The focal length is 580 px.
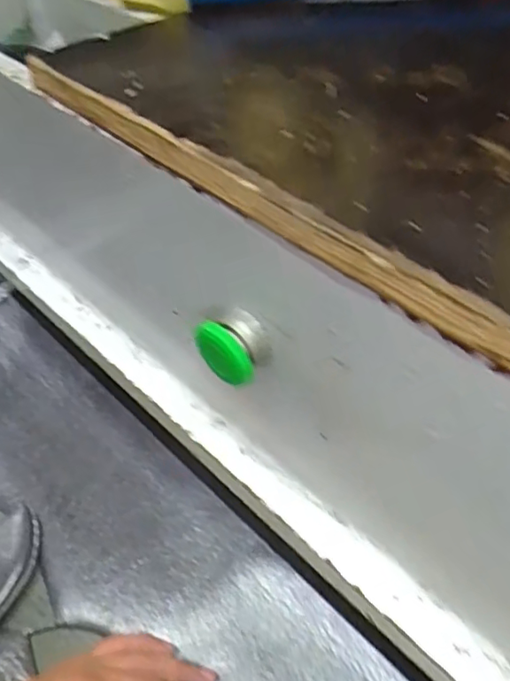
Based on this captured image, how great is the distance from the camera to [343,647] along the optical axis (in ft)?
1.329

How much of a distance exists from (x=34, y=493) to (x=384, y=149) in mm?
402

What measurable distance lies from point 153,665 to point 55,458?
0.204 meters

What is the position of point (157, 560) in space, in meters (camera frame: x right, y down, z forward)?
(-0.075, 0.169, 0.451)

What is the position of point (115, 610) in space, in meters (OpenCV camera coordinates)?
(-0.102, 0.197, 0.430)

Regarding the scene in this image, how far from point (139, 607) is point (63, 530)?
91mm

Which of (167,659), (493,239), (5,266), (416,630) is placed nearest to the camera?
(493,239)

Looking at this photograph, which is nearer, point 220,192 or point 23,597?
point 220,192

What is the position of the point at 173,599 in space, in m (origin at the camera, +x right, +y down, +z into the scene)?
(-0.060, 0.190, 0.431)

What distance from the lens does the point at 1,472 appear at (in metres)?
0.510

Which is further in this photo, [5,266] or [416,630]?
[5,266]

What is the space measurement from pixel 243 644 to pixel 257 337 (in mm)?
241

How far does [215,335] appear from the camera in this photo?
29.6 centimetres

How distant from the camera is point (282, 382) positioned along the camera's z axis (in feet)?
1.322

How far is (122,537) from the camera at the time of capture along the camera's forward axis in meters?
0.467

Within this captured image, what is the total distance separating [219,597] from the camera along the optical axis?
42.9 cm

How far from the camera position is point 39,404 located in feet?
1.836

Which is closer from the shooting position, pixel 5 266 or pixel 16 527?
pixel 16 527

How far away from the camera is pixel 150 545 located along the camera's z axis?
0.460 metres

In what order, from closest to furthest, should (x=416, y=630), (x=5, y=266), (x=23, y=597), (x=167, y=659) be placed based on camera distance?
(x=416, y=630)
(x=167, y=659)
(x=23, y=597)
(x=5, y=266)

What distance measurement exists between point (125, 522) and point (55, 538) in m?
0.055

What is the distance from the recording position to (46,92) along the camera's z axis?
33.3cm

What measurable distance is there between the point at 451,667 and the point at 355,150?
271 mm
